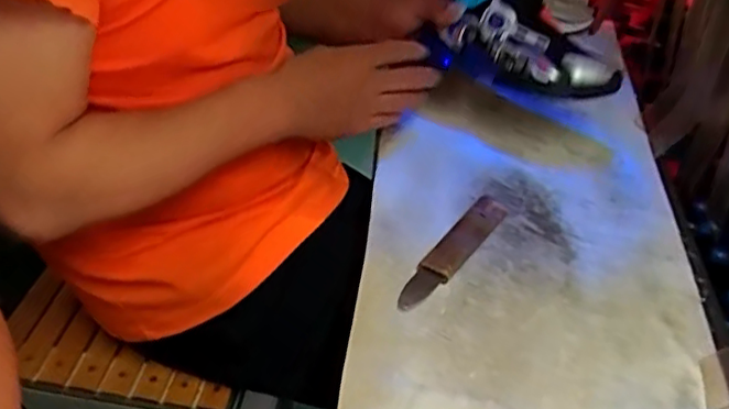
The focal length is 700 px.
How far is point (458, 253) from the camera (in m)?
0.595
